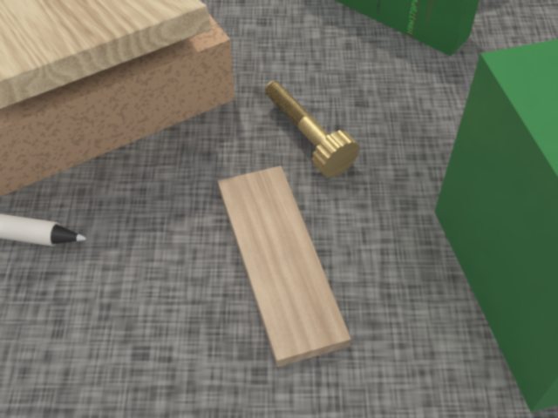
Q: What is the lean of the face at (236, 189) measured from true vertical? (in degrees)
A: approximately 90 degrees
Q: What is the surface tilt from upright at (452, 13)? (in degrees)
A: approximately 0 degrees
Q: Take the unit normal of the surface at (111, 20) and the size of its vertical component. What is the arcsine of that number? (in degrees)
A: approximately 72 degrees
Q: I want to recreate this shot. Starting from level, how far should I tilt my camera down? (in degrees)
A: approximately 54 degrees
